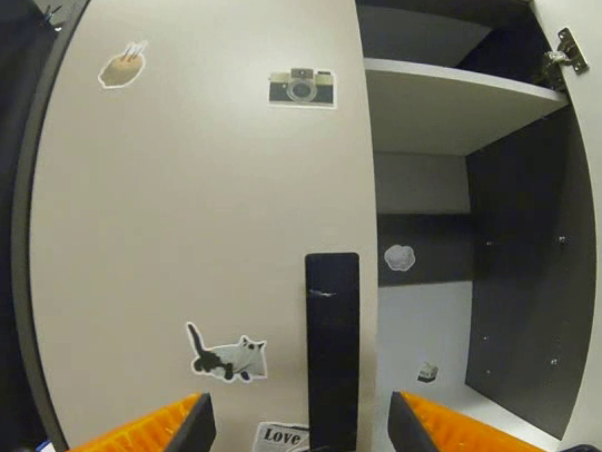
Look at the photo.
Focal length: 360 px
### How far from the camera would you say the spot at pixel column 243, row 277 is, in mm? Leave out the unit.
212

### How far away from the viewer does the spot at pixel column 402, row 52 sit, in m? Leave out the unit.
0.48

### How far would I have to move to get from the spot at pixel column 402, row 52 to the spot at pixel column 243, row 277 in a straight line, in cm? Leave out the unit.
47

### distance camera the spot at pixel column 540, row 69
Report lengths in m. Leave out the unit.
0.29

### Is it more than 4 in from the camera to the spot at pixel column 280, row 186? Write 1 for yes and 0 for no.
1

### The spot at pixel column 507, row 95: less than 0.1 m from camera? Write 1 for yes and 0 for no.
0

